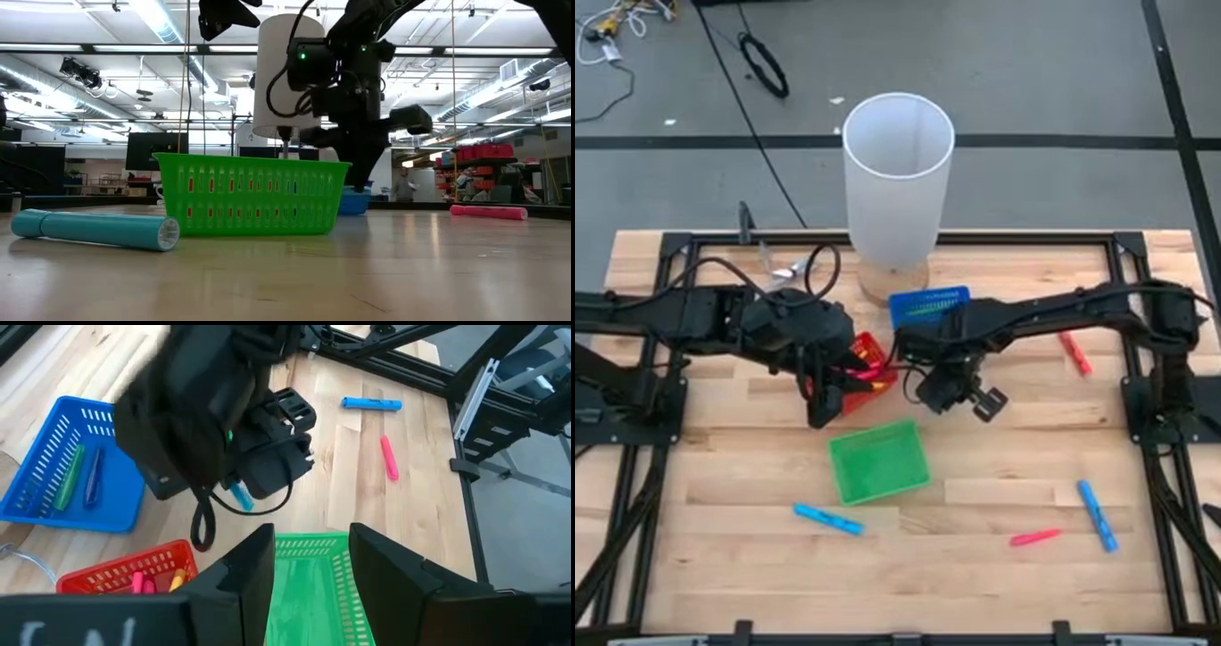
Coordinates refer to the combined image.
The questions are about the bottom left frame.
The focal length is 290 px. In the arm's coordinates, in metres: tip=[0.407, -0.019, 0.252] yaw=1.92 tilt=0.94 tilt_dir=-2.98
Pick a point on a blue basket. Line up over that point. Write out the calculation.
Blue basket: pixel (61, 471)
Going straight down, the gripper lands at: (239, 625)
Gap right in the picture ≈ -0.225 m
Gap up in the picture ≈ 0.152 m
Picture right, in the arm's axes = (cos(yaw), sin(yaw)) = (cos(1.92), sin(1.92)) = (-0.342, 0.940)
Picture up, in the arm's axes = (-sin(yaw), cos(yaw)) = (-0.940, -0.342)
Move = gap right * picture right + gap up * picture up = -0.225 * (-0.342, 0.940) + 0.152 * (-0.940, -0.342) = (-0.066, -0.263) m
Target = tip + move = (0.407, -0.019) + (-0.066, -0.263) = (0.341, -0.282) m
Length of the move = sqrt((-0.066)^2 + (-0.263)^2) = 0.271 m
Lined up already (within 0.02 m)? 0.271 >= 0.02, so no
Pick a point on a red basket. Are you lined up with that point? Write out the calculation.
Red basket: pixel (134, 577)
Going straight down, the gripper lands at: (239, 625)
Gap right in the picture ≈ -0.114 m
Gap up in the picture ≈ 0.036 m
Picture right, in the arm's axes = (cos(yaw), sin(yaw)) = (cos(1.92), sin(1.92)) = (-0.342, 0.940)
Picture up, in the arm's axes = (-sin(yaw), cos(yaw)) = (-0.940, -0.342)
Move = gap right * picture right + gap up * picture up = -0.114 * (-0.342, 0.940) + 0.036 * (-0.940, -0.342) = (0.005, -0.119) m
Target = tip + move = (0.407, -0.019) + (0.005, -0.119) = (0.412, -0.138) m
Length of the move = sqrt(0.005^2 + (-0.119)^2) = 0.119 m
Lined up (within 0.02 m)? 0.119 >= 0.02, so no
